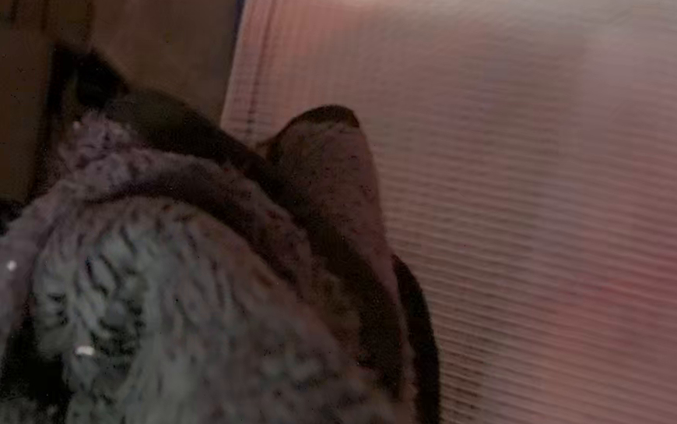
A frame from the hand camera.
In camera coordinates, the surface at (655, 384) has a depth of 167mm.
The surface at (436, 283) sits 167mm from the camera.
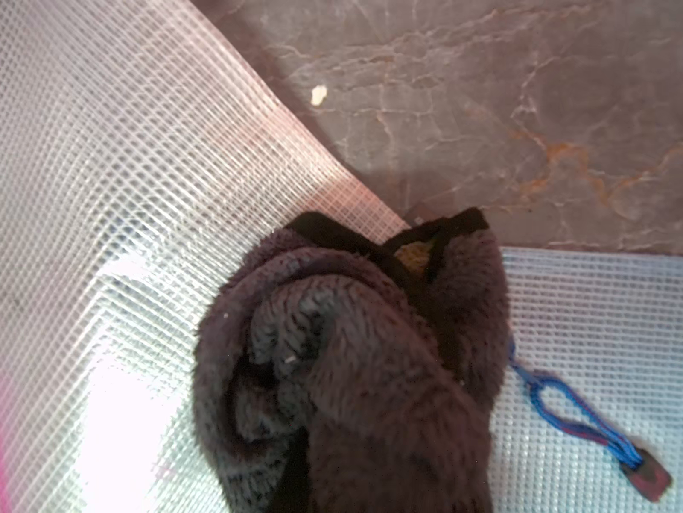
In camera coordinates, the surface at (682, 301) has a depth of 109mm.
The surface at (204, 145) sits 103mm from the camera.
